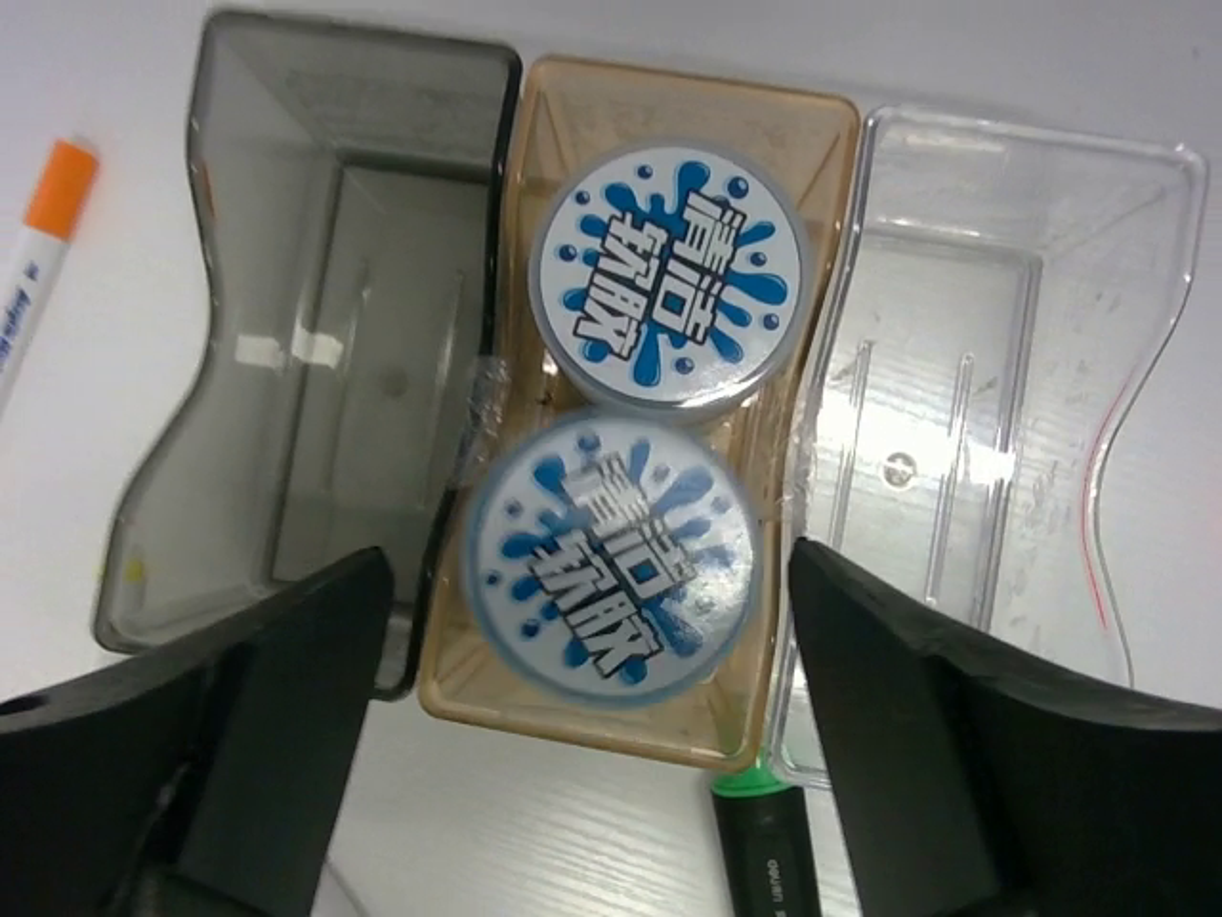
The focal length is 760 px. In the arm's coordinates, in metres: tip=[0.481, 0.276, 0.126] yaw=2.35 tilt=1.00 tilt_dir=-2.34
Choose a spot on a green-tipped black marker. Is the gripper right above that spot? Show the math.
Green-tipped black marker: at (760, 810)
Where the gripper would land: (594, 561)
Offset right in the image ~ 0.044 m
Offset up in the image ~ -0.073 m
Image right, in the arm's axes = (cos(yaw), sin(yaw)) = (cos(2.35), sin(2.35)) = (-0.703, 0.711)
Image up, in the arm's axes = (-sin(yaw), cos(yaw)) = (-0.711, -0.703)
Move = offset right * image right + offset up * image up = 0.044 * (-0.703, 0.711) + (-0.073) * (-0.711, -0.703) = (0.021, 0.083) m
Goal = tip + move = (0.481, 0.276) + (0.021, 0.083) = (0.502, 0.359) m
Length of the move = sqrt(0.021**2 + 0.083**2) = 0.086 m
Lined up (within 0.02 m)? 0.086 >= 0.02, so no
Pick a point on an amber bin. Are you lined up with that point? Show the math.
Amber bin: at (583, 109)
Where the gripper would land: (594, 561)
Offset right in the image ~ -0.002 m
Offset up in the image ~ 0.106 m
Image right, in the arm's axes = (cos(yaw), sin(yaw)) = (cos(2.35), sin(2.35)) = (-0.703, 0.711)
Image up, in the arm's axes = (-sin(yaw), cos(yaw)) = (-0.711, -0.703)
Move = offset right * image right + offset up * image up = -0.002 * (-0.703, 0.711) + 0.106 * (-0.711, -0.703) = (-0.074, -0.076) m
Goal = tip + move = (0.481, 0.276) + (-0.074, -0.076) = (0.407, 0.200) m
Length of the move = sqrt((-0.074)**2 + (-0.076)**2) = 0.106 m
Lined up (within 0.02 m)? 0.106 >= 0.02, so no
